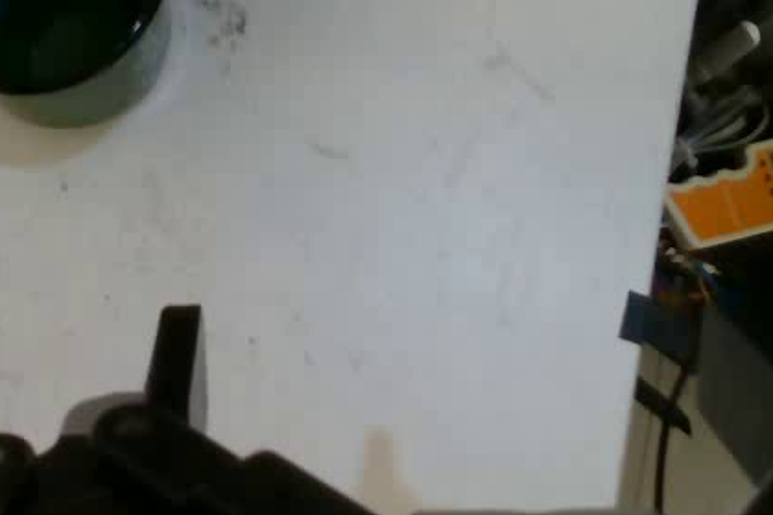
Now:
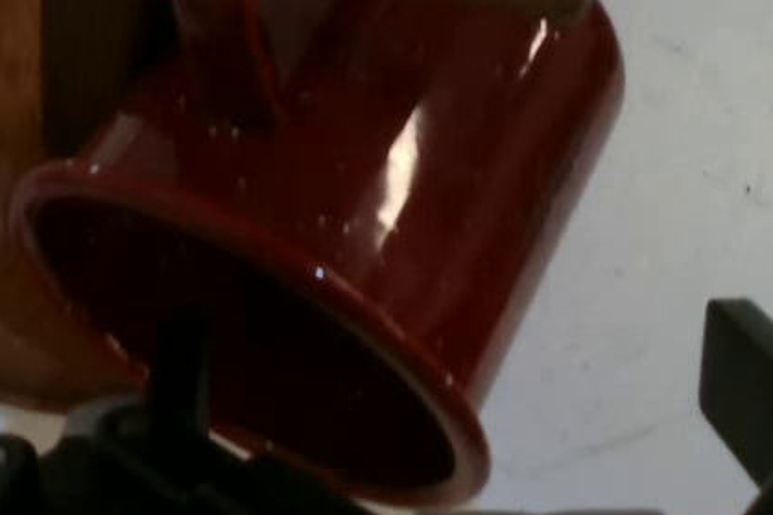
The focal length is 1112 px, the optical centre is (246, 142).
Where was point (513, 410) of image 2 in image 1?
out of view
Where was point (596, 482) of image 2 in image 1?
out of view
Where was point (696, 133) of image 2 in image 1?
out of view
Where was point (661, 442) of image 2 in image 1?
out of view
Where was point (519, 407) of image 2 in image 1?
out of view
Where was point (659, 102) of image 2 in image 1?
out of view
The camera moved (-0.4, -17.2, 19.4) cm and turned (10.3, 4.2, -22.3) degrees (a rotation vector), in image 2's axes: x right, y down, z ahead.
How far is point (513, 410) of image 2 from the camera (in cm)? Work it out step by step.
In image 1: out of view, so can't triangulate
Estimated depth: about 29.4 cm
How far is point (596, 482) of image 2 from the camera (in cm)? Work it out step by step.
In image 1: out of view, so can't triangulate
Estimated depth: about 29.1 cm
